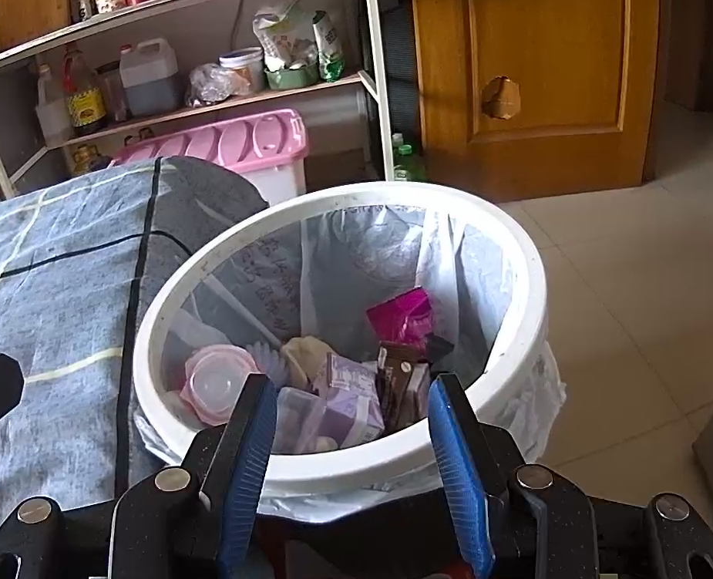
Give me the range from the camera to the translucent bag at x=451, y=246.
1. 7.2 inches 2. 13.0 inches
2
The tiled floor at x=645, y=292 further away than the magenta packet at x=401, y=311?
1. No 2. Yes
2
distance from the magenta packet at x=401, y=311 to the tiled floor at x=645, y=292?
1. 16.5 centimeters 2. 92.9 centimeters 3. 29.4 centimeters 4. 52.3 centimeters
2
